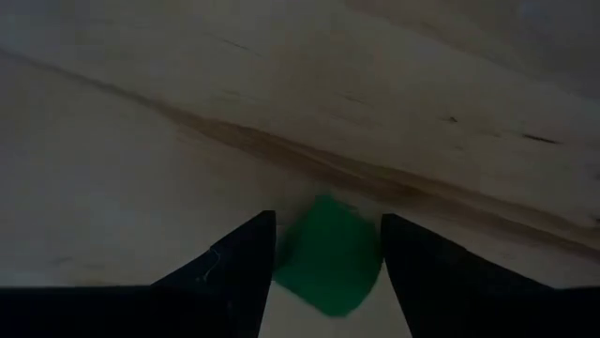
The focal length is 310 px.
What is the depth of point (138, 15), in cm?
9.4
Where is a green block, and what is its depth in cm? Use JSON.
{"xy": [330, 253], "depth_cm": 10.3}
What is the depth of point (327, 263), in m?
0.10
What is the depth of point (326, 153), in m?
0.11
